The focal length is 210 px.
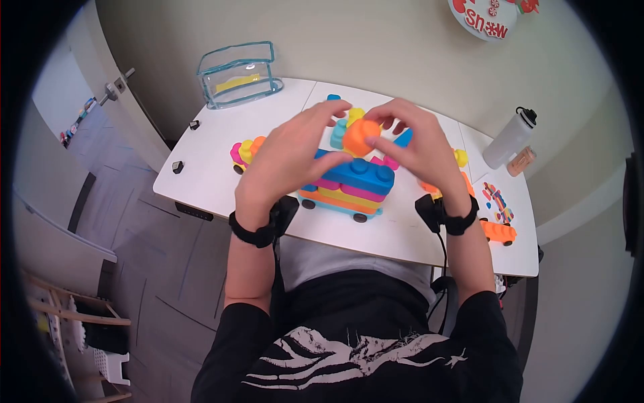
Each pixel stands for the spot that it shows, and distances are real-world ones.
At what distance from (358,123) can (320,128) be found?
69 millimetres

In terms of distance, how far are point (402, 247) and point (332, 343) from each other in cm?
30.0

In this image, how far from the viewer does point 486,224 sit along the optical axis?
45.0 centimetres

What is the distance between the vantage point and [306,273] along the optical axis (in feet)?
1.580

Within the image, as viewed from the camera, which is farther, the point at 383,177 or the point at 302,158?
the point at 383,177

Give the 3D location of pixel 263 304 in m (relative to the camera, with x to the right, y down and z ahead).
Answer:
(-0.113, 0.181, 0.329)

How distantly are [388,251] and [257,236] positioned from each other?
327 mm

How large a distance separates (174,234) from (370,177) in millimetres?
1399

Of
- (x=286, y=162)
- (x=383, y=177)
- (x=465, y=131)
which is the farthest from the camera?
(x=465, y=131)

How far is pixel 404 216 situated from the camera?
48.6 cm

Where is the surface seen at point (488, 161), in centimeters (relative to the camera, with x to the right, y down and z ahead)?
(61.7, -16.6, 58.9)

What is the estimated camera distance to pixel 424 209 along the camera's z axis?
12.10 inches

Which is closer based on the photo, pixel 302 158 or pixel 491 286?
pixel 302 158

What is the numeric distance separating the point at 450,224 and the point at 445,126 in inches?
24.04

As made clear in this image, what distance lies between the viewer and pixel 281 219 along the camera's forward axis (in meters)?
0.305

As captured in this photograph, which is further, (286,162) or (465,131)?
(465,131)

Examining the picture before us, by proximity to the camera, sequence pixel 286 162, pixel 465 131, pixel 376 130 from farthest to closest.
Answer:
pixel 465 131 > pixel 376 130 > pixel 286 162

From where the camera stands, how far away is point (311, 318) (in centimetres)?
31.6

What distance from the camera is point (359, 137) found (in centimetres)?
26.1

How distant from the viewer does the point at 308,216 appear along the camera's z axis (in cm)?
48.1

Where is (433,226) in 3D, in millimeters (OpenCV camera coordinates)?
(186, 37, 321)

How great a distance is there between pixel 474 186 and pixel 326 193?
0.514m

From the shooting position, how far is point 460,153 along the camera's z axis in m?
0.490
